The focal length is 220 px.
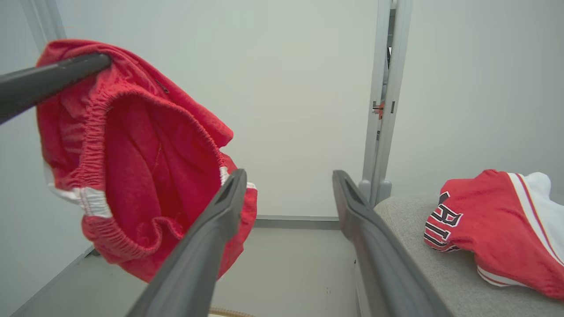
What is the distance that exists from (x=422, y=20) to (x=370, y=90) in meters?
0.209

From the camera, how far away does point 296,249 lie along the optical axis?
76.3 centimetres

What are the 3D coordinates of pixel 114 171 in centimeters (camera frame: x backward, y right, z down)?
(-17.1, -13.5, 1.0)

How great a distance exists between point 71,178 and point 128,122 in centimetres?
5.7

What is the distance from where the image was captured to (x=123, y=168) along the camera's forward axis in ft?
0.572

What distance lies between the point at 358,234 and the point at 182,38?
73.4 centimetres

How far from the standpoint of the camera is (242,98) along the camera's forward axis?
67.1 centimetres

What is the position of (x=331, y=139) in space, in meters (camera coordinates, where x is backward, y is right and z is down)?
(-0.690, 0.158, -0.060)

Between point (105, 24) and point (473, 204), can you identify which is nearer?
point (473, 204)

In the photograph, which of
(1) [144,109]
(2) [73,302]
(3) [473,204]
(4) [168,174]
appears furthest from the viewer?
(2) [73,302]

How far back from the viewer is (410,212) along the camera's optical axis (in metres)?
0.401

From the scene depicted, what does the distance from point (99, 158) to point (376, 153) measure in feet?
2.297

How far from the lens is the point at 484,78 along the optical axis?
0.570m

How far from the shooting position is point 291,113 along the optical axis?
2.205 feet

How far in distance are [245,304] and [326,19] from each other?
808 millimetres

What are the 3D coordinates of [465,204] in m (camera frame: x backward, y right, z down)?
(-0.295, 0.257, 0.064)

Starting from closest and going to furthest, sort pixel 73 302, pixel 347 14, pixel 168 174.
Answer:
pixel 168 174
pixel 347 14
pixel 73 302

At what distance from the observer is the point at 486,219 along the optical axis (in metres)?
0.259

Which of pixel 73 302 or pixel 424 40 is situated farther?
pixel 73 302

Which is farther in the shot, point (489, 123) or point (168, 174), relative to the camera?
point (489, 123)

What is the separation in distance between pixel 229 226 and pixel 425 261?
0.341m

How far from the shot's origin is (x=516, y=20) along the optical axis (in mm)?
509

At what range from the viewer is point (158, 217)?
0.190 meters
